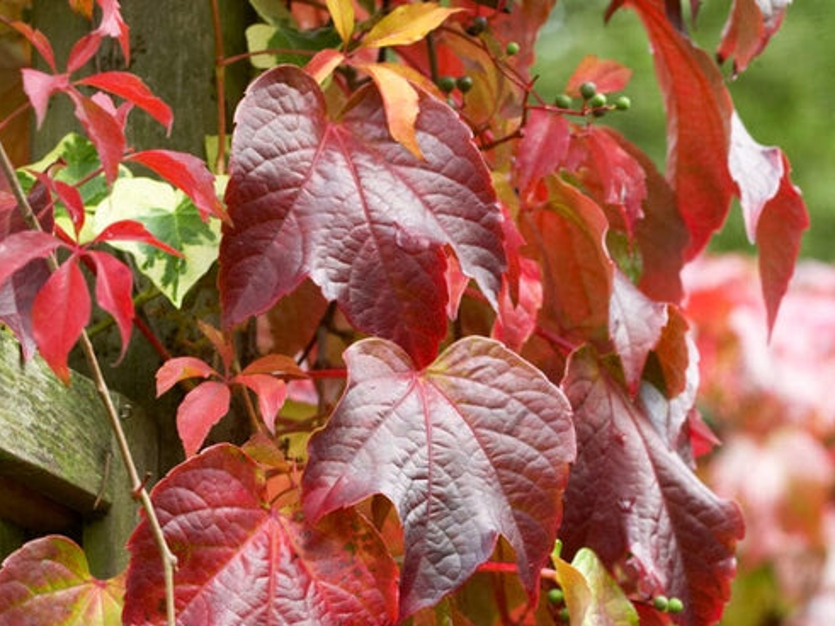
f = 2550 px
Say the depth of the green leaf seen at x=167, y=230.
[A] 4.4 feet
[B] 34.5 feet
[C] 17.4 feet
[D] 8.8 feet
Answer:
[A]
